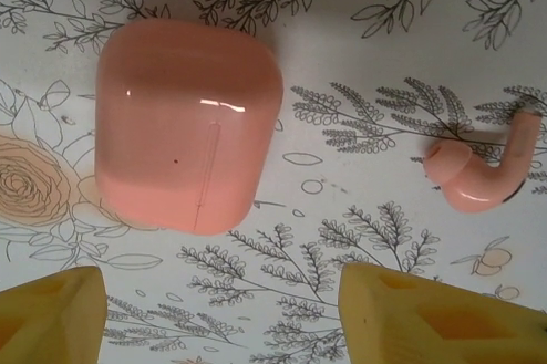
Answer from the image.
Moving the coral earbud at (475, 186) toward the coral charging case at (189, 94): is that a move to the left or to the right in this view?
left
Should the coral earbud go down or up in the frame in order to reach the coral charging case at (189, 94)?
up
